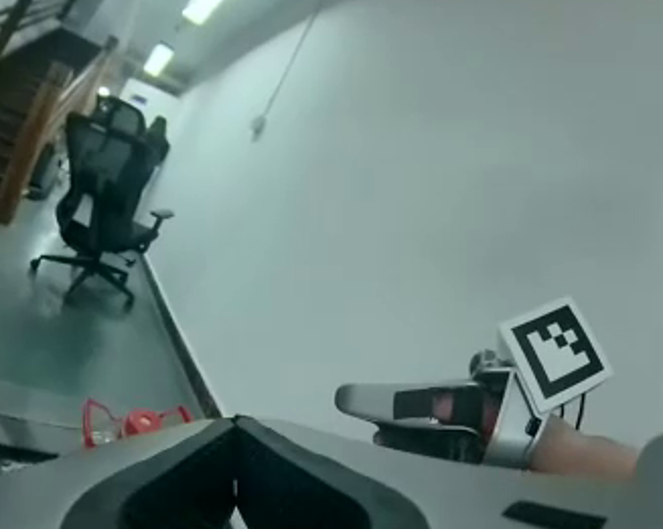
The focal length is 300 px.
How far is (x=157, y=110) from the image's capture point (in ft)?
12.22

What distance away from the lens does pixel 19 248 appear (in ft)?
4.35

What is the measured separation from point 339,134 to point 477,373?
3.940 ft

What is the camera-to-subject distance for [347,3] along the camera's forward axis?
155.8 cm

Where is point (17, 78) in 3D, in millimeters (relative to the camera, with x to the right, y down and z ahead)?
(-3593, -2447, 2116)

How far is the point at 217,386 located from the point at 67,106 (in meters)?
3.06

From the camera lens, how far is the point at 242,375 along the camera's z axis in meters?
1.13

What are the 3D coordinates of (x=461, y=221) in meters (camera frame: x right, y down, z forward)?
(0.337, -0.108, 0.819)

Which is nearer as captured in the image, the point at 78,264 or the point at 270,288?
the point at 270,288

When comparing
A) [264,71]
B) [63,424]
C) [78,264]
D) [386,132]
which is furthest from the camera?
[264,71]

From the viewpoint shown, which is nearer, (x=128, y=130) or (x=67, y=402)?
(x=67, y=402)

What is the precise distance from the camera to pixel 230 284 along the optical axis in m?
1.41

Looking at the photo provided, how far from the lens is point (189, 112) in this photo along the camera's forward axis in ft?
10.57

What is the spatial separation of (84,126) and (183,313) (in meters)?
1.16

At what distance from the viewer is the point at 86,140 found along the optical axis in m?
1.10

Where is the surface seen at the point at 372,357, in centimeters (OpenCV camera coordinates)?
(11.7, 25.2, 85.1)

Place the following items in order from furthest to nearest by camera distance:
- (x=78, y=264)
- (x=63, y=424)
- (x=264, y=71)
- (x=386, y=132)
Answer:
(x=264, y=71) → (x=78, y=264) → (x=386, y=132) → (x=63, y=424)

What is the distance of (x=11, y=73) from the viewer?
207.2 centimetres

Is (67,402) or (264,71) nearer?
(67,402)

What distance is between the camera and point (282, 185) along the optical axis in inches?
55.09

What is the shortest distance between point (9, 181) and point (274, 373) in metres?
2.37

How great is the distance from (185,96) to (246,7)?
193.8 cm

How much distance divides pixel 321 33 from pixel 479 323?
178.7 centimetres
